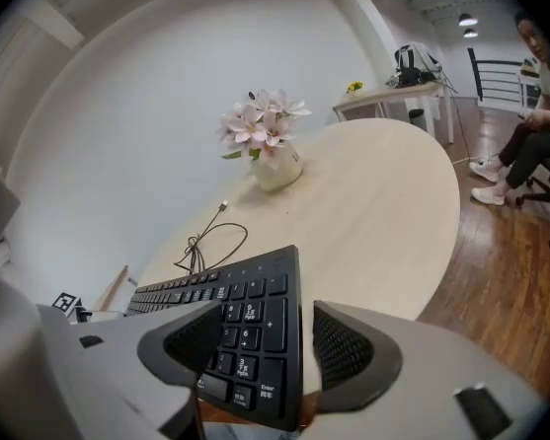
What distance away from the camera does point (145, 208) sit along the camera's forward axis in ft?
3.44

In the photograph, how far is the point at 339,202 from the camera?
195 mm

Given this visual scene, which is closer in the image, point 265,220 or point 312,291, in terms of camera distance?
point 312,291

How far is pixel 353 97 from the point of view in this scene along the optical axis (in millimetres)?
1242

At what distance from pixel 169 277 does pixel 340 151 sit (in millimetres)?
504

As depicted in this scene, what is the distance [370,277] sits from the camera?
10.4 cm

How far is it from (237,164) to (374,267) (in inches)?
51.53

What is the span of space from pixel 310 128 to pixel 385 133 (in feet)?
4.25

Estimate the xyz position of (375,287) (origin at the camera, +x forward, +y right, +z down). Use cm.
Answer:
(9.7, 7.7, 5.1)

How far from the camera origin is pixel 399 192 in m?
0.15

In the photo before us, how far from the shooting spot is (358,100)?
108.0 centimetres

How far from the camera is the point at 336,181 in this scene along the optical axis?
9.41 inches

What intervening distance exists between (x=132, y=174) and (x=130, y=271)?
0.81m

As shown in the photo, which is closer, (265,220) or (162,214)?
(265,220)

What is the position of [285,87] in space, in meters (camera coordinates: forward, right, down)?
(1.122, 0.114, -1.230)

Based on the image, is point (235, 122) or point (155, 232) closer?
point (235, 122)

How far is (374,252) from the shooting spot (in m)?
0.12

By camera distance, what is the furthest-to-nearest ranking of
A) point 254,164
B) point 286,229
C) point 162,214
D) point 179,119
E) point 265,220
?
point 162,214, point 179,119, point 254,164, point 265,220, point 286,229

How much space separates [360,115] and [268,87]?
3.924 ft

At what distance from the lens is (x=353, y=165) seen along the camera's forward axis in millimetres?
247

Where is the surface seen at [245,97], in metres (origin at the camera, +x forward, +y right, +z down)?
(1.039, -0.237, -1.038)

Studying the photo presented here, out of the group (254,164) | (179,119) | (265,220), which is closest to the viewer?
(265,220)

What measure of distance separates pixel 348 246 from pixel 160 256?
1.947 ft
